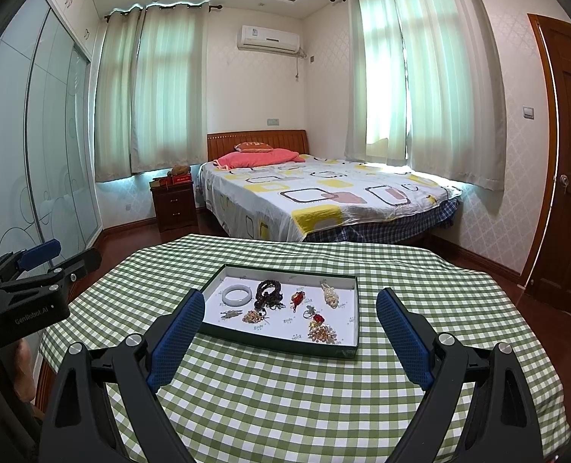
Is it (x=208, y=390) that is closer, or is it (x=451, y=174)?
(x=208, y=390)

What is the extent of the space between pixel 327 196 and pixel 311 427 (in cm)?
94.9

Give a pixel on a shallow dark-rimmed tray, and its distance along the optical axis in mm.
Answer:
(276, 344), 358 mm

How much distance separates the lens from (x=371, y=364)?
322 mm

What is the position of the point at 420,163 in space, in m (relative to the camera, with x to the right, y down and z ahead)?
(1.101, -0.559, 1.625)

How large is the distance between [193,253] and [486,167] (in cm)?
180.6

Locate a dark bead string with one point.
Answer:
(268, 292)

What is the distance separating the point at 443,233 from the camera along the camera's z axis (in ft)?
5.296

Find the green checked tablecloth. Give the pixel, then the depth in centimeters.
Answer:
(291, 400), 27.4 centimeters

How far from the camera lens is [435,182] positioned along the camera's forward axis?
1480 millimetres

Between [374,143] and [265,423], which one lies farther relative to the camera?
[374,143]

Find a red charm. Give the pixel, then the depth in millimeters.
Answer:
[297, 298], 488 millimeters

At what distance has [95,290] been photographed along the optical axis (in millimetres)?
498

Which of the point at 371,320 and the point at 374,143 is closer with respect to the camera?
the point at 371,320

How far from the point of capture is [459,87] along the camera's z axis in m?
1.092

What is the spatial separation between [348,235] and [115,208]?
2.593 metres

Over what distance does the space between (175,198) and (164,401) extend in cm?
224.4

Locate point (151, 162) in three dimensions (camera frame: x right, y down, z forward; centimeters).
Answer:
(-146.9, -74.6, 217.9)

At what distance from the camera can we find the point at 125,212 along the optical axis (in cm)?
227.2

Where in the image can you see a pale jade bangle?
(236, 296)

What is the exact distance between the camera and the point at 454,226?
4.972ft

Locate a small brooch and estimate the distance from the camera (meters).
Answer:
[254, 317], 0.443 meters

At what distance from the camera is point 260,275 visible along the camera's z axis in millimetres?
563
